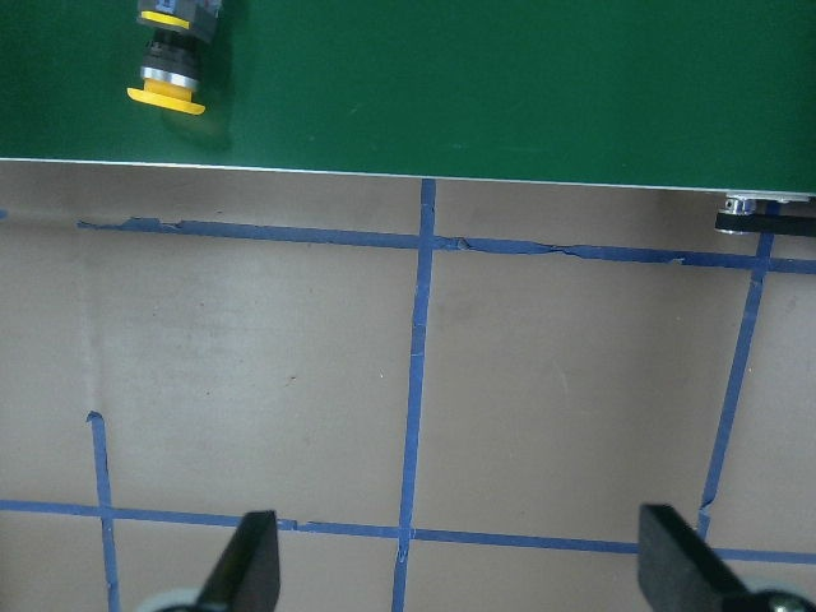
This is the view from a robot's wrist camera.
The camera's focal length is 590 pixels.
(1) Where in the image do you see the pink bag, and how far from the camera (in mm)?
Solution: pink bag not visible
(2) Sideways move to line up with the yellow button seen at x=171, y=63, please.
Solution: 140 mm left
